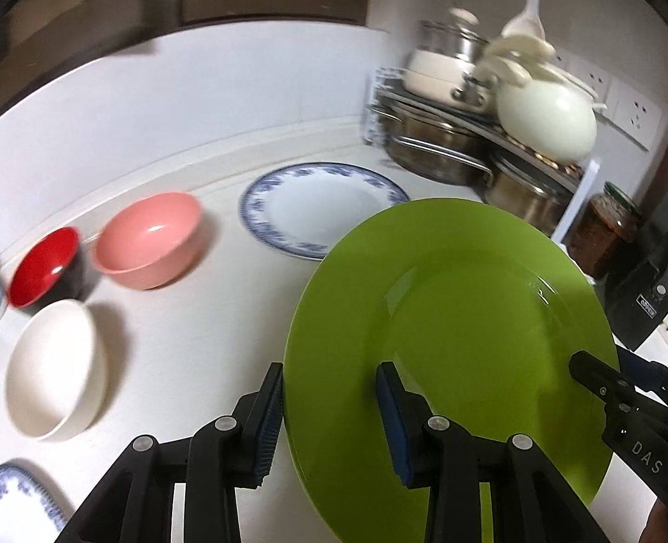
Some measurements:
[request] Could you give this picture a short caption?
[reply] Robot gripper at work among kitchen dishes
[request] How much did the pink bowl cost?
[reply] The photo can't tell me what the pink bowl cost.
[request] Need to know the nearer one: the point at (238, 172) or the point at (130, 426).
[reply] point at (130, 426)
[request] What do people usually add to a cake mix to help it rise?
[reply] Baking powder
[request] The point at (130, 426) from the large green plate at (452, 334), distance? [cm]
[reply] 23.2
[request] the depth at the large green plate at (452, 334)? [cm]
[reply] 14.3
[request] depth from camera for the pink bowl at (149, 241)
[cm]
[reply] 26.8
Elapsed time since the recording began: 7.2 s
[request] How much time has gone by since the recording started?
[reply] 7.2 seconds
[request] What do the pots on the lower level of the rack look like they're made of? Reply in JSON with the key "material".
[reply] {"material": "metal, likely stainless steel"}
